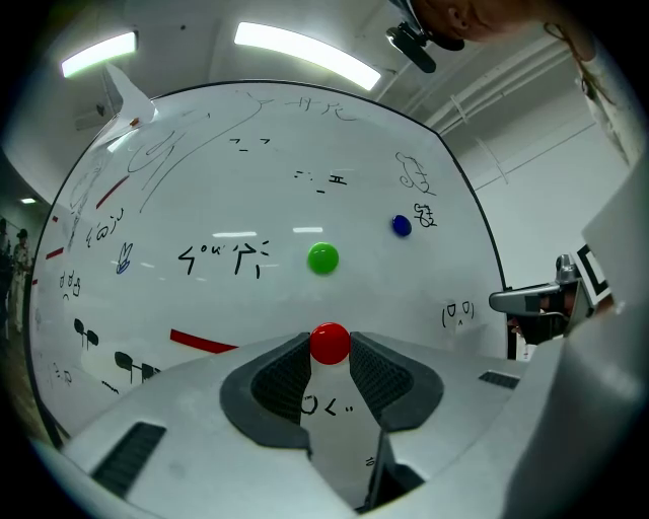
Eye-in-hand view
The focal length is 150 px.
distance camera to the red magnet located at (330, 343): 4.3 in
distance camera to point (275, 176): 6.5 in
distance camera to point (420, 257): 7.3 in
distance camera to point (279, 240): 5.7 in
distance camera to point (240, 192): 5.9 in
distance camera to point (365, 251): 6.5 in
